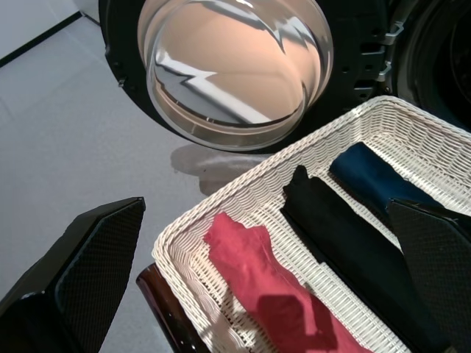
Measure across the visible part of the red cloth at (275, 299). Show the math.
Actual size ≈ 6.7 cm
Edge pixels: (253, 319), (297, 281)
Size in the image = sqrt((297 - 253)^2 + (319 - 281)^2) = 58 px
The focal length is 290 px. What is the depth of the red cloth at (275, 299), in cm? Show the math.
Distance = focal length * actual size / size in the image = 290 * 6.7 / 58 = 33.5 cm
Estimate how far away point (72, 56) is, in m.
1.330
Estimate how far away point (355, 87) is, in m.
0.454
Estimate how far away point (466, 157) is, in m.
0.420
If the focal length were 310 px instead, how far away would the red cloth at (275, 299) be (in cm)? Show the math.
Distance = focal length * actual size / size in the image = 310 * 6.7 / 58 = 35.8 cm
